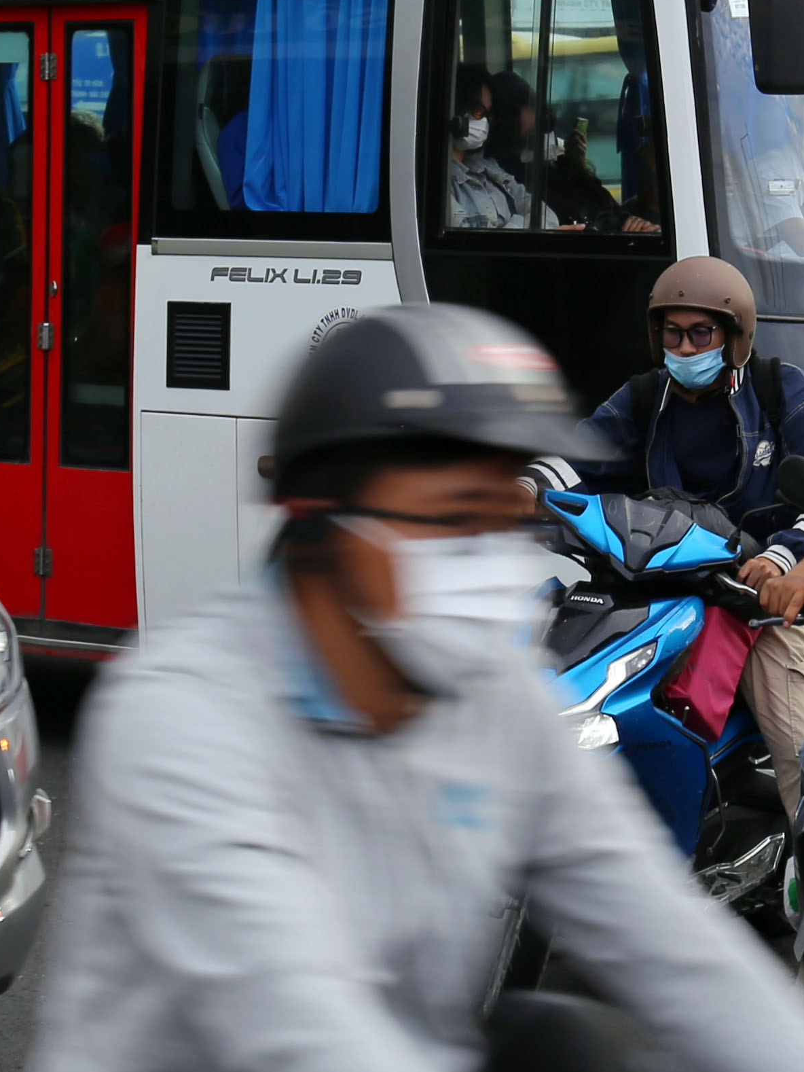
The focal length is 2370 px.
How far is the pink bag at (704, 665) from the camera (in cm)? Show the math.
Opposite edges: (741, 619), (684, 725)
Real size ~ 27.0 cm
Size in the image = sqrt((741 - 684)**2 + (725 - 619)**2) = 120 px
Depth = focal length * real size / size in the image = 2370 * 27.0 / 120 = 533.2 cm
